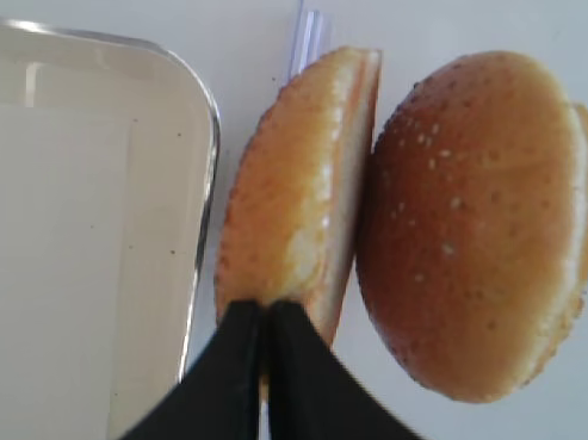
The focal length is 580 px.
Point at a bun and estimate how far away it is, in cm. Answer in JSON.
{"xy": [486, 202], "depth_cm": 12.8}
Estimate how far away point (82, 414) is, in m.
0.23
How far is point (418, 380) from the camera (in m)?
0.16
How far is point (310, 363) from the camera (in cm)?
9.2
